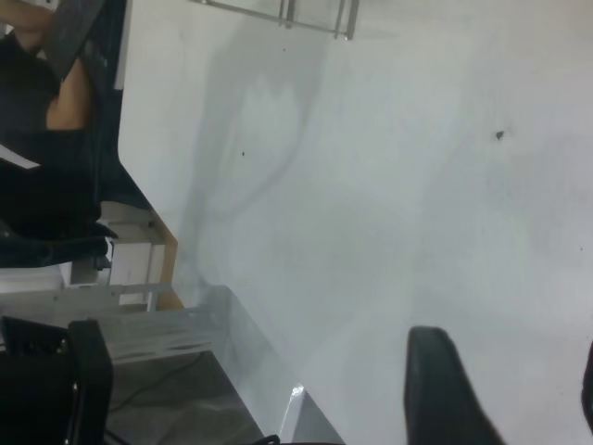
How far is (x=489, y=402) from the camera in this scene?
11.75 inches

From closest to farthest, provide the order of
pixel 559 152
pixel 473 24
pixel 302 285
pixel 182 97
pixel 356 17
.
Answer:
pixel 559 152 → pixel 473 24 → pixel 356 17 → pixel 302 285 → pixel 182 97

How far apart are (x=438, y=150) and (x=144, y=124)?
21.80 inches

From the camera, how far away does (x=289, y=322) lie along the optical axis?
46.8 centimetres

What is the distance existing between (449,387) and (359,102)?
31.1cm

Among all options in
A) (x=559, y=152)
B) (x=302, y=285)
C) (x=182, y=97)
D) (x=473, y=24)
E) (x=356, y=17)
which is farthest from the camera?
(x=182, y=97)

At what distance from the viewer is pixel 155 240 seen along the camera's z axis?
6.465 ft

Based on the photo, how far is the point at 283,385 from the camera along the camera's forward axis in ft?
1.571

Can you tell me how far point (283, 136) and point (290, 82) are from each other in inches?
1.72

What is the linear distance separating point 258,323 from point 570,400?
0.980ft

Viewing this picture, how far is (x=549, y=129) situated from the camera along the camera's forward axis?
0.873ft

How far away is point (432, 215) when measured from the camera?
0.331 m

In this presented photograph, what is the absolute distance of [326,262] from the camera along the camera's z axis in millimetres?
421

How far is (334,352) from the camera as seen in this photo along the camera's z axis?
41.5 cm

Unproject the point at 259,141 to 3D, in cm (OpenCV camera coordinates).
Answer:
(-2.8, -7.7, 50.6)

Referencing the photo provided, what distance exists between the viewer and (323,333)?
1.400ft

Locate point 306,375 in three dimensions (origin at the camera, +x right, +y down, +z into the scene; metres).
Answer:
(0.012, 0.118, 0.449)

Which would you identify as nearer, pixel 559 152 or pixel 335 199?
pixel 559 152

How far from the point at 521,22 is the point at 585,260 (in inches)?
4.70

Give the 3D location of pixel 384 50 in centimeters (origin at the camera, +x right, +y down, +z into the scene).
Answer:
(5.9, -11.4, 36.4)

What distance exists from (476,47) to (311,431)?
0.305 m

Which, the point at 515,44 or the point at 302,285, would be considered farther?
the point at 302,285
